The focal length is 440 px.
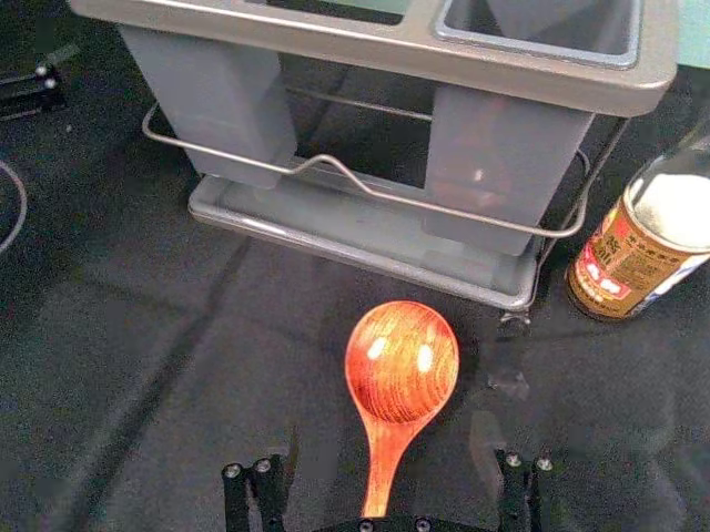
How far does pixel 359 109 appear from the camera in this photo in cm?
36.5

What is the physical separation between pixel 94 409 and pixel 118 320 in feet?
0.18

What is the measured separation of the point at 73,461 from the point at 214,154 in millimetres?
189

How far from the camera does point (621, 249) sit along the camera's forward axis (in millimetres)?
209

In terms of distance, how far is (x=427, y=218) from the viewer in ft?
0.78

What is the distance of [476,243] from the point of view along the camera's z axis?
0.24 metres

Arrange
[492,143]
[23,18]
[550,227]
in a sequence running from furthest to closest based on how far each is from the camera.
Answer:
[23,18]
[550,227]
[492,143]

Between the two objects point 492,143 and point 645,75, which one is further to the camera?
point 492,143

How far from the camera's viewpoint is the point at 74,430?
0.25 m

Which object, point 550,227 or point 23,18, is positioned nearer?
point 550,227

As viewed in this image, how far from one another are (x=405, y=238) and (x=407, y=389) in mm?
99

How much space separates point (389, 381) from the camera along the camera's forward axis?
9.16 inches

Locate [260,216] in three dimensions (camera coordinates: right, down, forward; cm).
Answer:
(-6.5, -3.5, 30.0)

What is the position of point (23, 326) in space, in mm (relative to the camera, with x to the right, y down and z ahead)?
(-215, 39, 281)

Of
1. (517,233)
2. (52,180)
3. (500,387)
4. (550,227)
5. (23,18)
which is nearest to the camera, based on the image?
(517,233)

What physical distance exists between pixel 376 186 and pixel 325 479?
0.18 meters

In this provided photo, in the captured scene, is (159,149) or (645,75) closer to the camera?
(645,75)

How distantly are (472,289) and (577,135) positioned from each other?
114mm

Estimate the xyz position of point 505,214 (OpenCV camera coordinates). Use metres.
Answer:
(0.074, -0.026, 0.214)

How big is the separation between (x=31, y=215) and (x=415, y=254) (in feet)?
0.94

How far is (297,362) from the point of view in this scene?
26.1cm

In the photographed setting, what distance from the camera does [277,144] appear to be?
258 mm

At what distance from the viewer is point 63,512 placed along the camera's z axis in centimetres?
23.0
